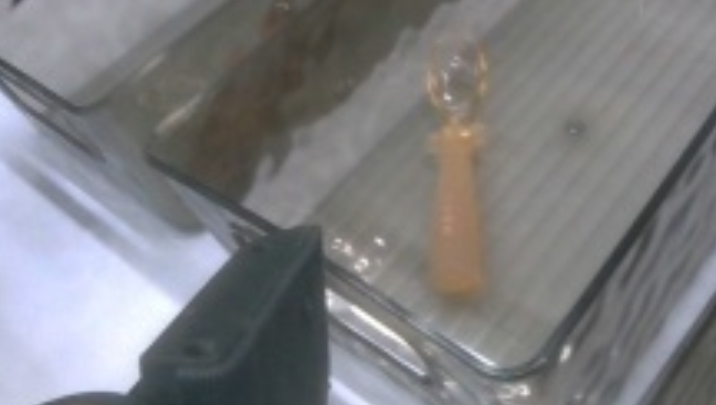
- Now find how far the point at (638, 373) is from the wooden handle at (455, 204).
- The wooden handle at (455, 204) and the point at (638, 373) sit about 92 millimeters from each other.
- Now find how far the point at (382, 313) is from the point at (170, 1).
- The point at (170, 1) and the point at (382, 313) sit about 315 millimeters from each other.
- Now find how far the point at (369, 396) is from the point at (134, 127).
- The point at (134, 127) and the point at (369, 396) sit about 132 millimeters from each other.
